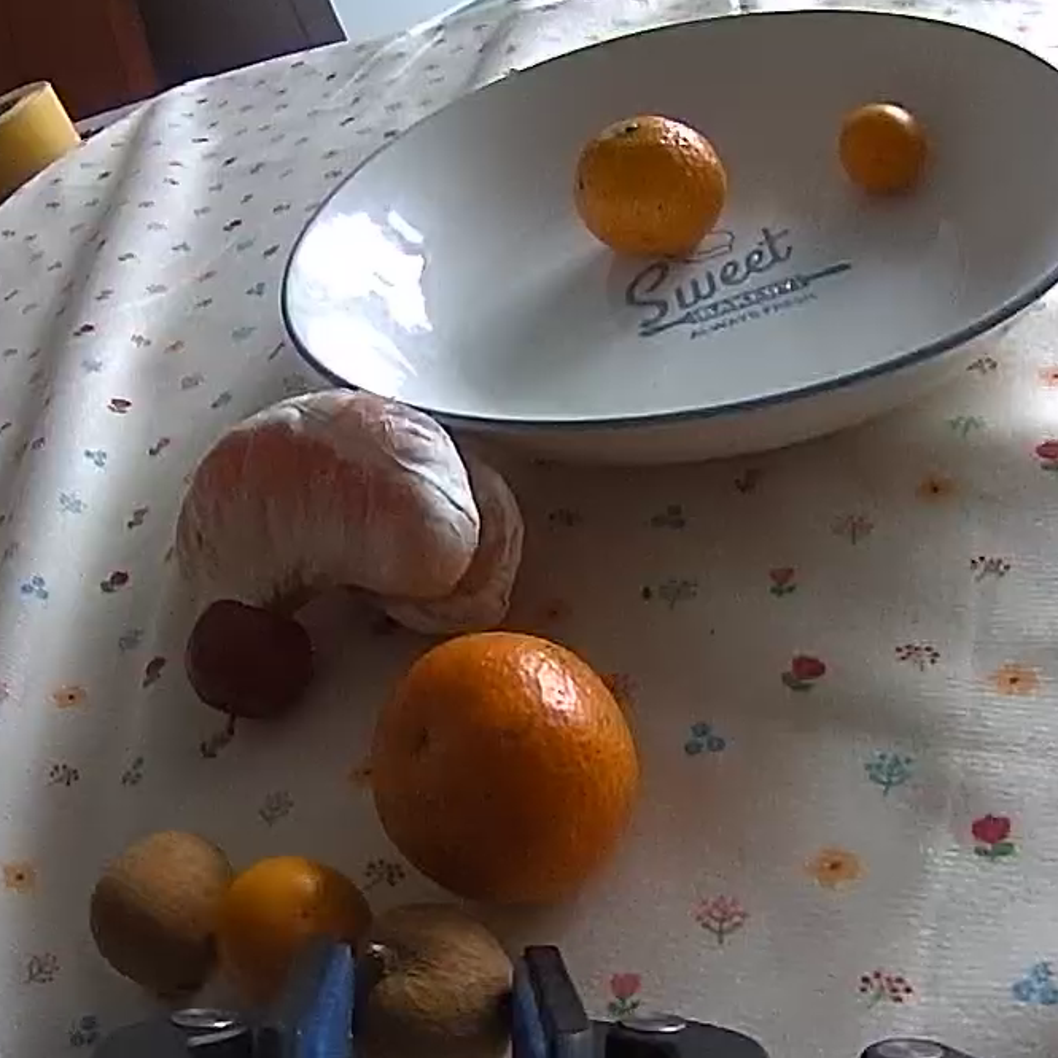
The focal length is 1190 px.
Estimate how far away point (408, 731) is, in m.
0.19
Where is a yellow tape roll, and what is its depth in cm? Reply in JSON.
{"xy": [21, 132], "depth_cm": 55.6}
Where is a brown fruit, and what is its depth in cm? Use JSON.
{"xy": [153, 909], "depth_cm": 19.6}
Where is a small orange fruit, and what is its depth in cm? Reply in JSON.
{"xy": [498, 743], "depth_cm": 17.5}
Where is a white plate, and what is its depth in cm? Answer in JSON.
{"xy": [446, 283], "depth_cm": 31.4}
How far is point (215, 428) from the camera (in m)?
0.33
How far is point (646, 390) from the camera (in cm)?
26.5
